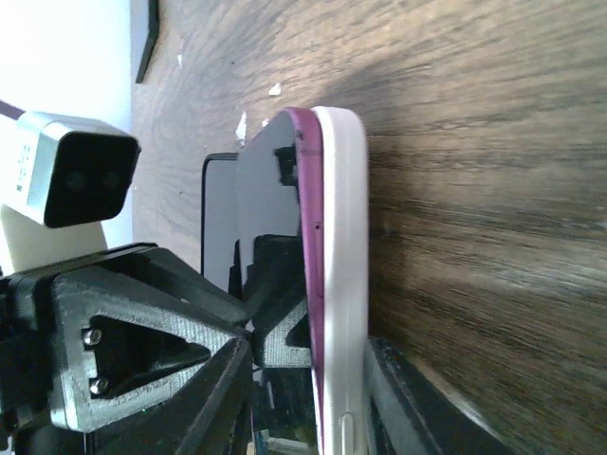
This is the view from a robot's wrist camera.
[request] Estimate how far from the lens the point at (49,298) is. [cm]
[reply] 14.2 centimeters
[request] the depth at the point at (409,94), in cm?
[reply] 10.1 centimeters
[request] From where this photo was taken, how far away is the point at (109,114), in cm?
[reply] 65.6 centimeters
[request] What depth would a depth sensor at the camera report for the point at (392,302), in cm?
[reply] 10.9 centimeters
[request] Could you tell me how far apart the point at (606,147) and the point at (109,114) really are, in cm?
[reply] 73.8 centimeters
[request] How much distance separates the camera from the point at (606,147), in cm?
[reply] 6.3 centimeters
[request] The point at (21,300) vs the point at (232,94): is the first one nearer the camera?
[reply] yes
